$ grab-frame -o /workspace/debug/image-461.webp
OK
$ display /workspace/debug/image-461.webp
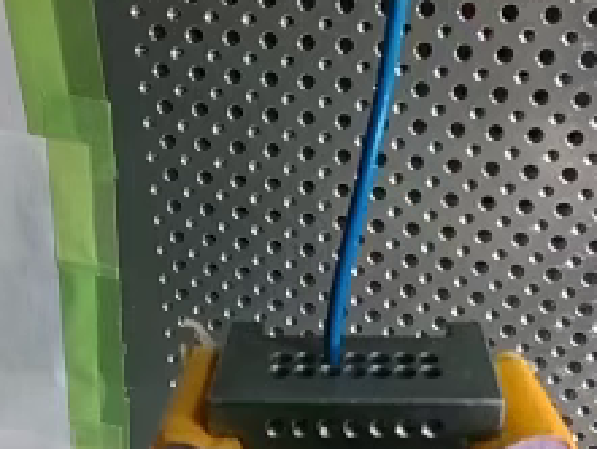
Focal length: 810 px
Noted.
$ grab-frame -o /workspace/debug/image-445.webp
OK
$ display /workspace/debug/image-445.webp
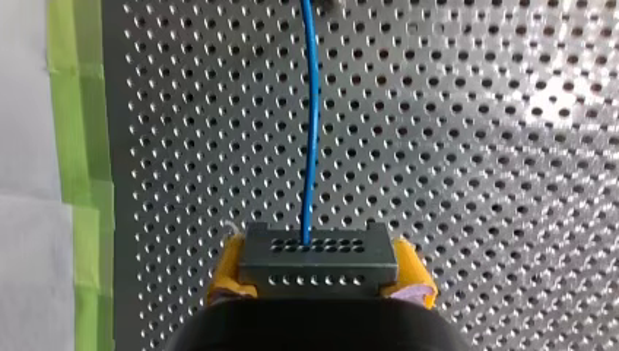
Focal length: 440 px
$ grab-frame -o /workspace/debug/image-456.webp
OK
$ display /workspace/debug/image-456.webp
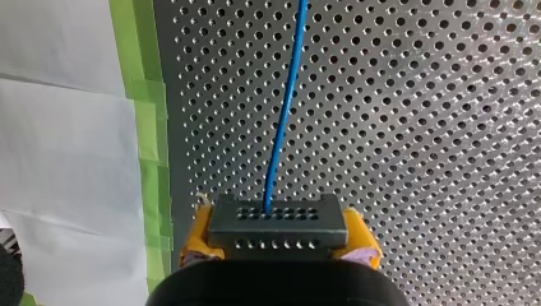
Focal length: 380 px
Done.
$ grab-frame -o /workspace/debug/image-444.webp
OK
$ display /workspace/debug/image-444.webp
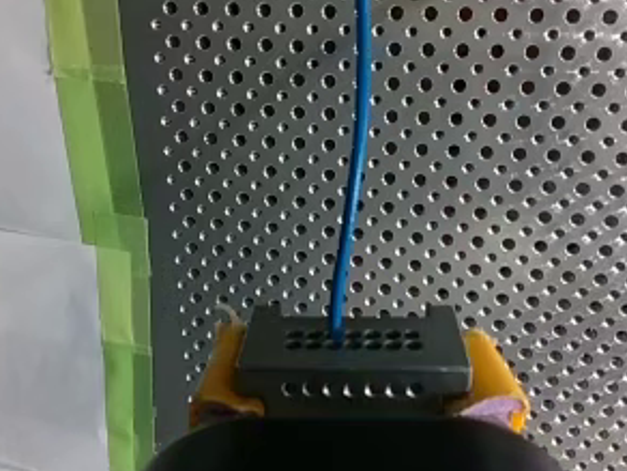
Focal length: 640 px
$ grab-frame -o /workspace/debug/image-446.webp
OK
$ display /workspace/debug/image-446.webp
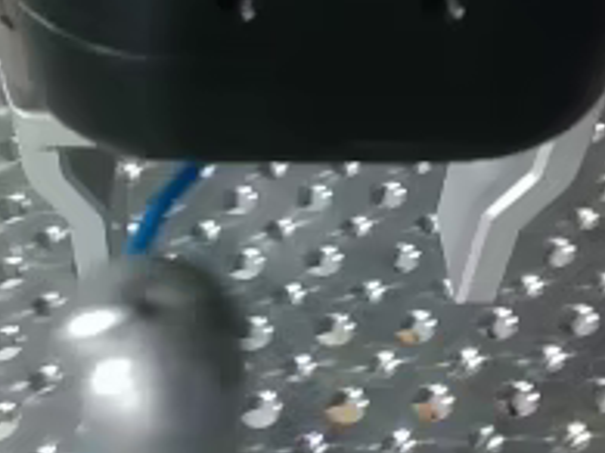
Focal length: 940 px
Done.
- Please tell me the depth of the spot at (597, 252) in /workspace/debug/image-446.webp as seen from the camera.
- Looks like 25.3 cm.
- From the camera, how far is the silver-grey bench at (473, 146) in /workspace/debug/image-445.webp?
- Depth: 35.2 cm.
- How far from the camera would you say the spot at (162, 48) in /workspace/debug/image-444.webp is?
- Close to 42.1 cm.
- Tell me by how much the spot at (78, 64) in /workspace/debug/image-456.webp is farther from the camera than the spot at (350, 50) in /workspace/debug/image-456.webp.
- Something like 6.6 cm.
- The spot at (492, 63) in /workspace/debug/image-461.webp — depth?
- I'd say 40.5 cm.
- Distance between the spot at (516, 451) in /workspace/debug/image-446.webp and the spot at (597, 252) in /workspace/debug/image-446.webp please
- I get 6.2 cm.
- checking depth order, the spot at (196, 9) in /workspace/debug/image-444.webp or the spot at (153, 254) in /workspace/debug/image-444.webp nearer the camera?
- The spot at (196, 9) in /workspace/debug/image-444.webp sits closer.
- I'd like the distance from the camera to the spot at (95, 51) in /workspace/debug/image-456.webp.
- Roughly 44.7 cm from the viewpoint.
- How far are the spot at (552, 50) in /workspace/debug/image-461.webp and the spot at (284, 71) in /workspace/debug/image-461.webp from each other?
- Roughly 13.6 cm.
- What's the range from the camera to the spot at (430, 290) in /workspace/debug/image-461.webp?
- Estimated at 46.8 cm.
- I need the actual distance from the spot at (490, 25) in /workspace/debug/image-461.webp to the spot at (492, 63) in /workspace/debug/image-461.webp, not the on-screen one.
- Around 1.9 cm, point to point.
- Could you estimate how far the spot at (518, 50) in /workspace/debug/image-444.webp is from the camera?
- The spot at (518, 50) in /workspace/debug/image-444.webp sits about 37.7 cm away.
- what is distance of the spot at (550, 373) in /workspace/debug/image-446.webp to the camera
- It's about 23.2 cm away.
